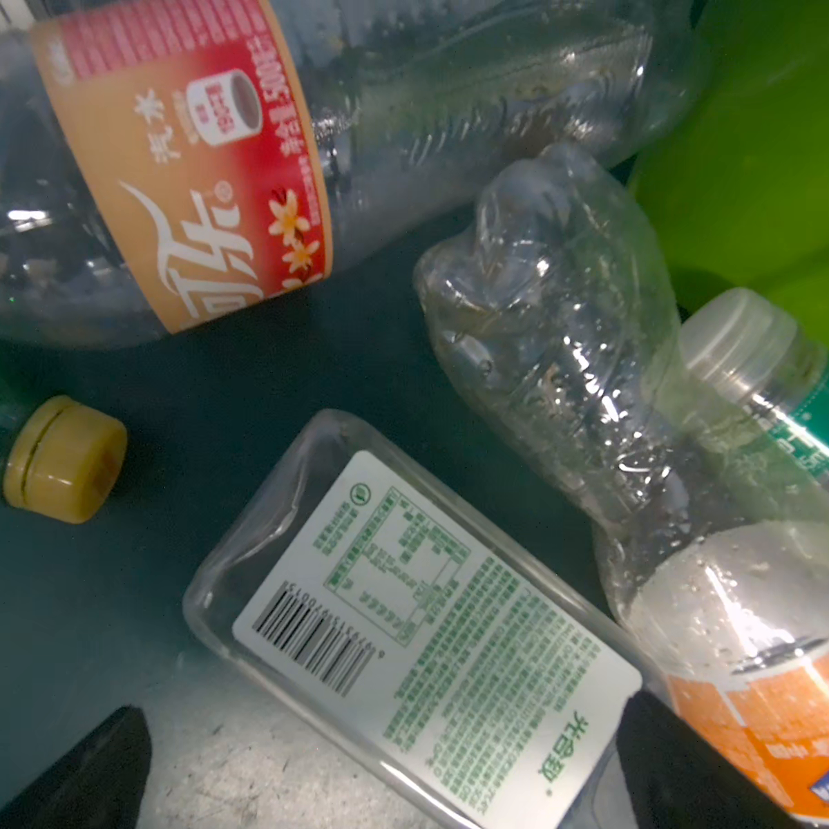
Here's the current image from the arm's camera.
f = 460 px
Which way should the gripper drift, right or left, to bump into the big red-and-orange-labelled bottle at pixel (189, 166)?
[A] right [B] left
B
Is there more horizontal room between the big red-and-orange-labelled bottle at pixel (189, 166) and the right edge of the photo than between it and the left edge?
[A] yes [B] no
A
